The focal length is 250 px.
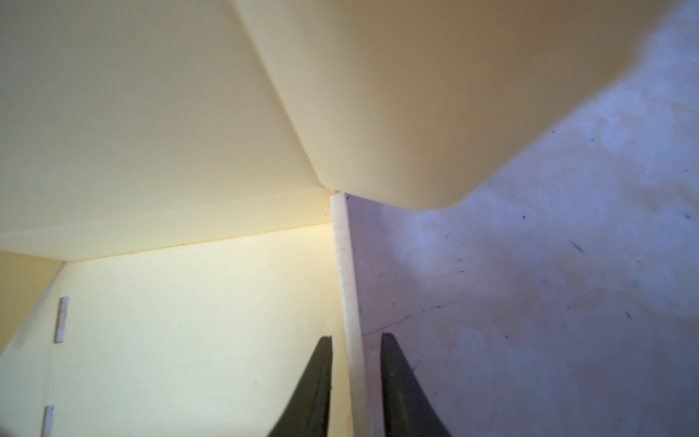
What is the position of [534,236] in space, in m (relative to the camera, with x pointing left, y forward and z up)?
(-0.090, 0.123, -0.011)

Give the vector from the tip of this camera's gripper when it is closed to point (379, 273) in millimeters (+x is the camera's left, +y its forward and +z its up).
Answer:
(-14, 27, 22)

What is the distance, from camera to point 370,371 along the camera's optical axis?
0.366 ft

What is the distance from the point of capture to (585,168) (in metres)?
0.130

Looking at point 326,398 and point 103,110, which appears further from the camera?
point 326,398

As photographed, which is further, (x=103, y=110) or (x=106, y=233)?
(x=106, y=233)

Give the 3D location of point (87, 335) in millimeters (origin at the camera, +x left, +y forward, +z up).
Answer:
(133, 122, -57)

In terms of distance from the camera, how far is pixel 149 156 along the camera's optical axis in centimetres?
6.2

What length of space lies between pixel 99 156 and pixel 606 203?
203 millimetres

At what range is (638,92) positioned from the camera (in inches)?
5.47

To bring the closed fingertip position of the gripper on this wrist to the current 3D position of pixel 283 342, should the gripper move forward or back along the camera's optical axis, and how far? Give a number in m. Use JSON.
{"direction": "forward", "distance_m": 0.023}

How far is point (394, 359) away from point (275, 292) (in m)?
0.069

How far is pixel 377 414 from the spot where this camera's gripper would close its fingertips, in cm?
3.7

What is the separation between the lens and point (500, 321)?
0.375ft

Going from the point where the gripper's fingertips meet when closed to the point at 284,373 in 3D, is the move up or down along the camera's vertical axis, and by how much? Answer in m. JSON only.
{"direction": "down", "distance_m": 0.020}

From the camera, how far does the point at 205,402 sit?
0.113 metres

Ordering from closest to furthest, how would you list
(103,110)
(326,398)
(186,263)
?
(103,110) < (326,398) < (186,263)

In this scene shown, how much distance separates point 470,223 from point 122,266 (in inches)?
7.21

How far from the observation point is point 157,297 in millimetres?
125

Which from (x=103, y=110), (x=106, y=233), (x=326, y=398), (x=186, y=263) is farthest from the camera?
(x=186, y=263)

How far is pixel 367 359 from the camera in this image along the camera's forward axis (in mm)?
113

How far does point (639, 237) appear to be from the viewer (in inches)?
4.76

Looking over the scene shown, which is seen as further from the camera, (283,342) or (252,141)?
(283,342)

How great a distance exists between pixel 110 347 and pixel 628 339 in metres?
0.245

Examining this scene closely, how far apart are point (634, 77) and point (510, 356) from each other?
165 mm

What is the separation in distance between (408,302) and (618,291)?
99mm

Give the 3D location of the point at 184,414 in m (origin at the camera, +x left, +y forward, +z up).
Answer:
(0.078, 0.112, -0.086)
